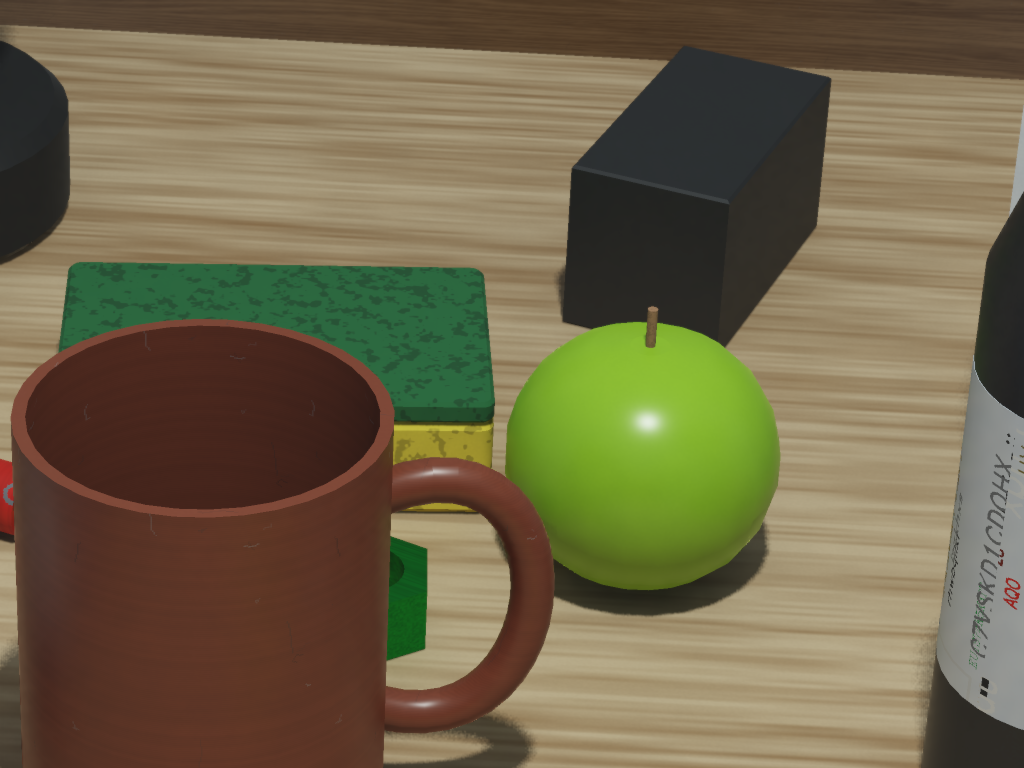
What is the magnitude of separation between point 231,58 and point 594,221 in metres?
0.203

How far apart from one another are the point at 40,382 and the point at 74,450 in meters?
0.027

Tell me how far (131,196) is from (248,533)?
0.349 m

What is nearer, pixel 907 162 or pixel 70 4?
pixel 907 162

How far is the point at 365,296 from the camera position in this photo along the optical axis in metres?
0.928

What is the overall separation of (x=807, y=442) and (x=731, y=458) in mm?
100

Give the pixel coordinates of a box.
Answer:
(696,195)

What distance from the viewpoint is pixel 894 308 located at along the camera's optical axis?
1005 mm

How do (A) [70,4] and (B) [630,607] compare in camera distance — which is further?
(A) [70,4]

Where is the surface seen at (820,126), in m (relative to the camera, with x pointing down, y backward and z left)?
(-0.075, -1.021, -0.090)

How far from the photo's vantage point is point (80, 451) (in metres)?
0.773

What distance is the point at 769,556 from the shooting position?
89.1 cm

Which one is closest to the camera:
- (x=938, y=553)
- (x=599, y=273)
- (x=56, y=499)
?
(x=56, y=499)

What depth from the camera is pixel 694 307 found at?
0.969 meters

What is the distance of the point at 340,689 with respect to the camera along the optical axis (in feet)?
2.445

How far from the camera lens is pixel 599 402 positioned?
841mm

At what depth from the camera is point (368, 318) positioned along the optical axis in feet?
3.013

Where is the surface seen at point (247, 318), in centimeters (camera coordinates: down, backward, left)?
(-1.7, -91.6, 6.9)
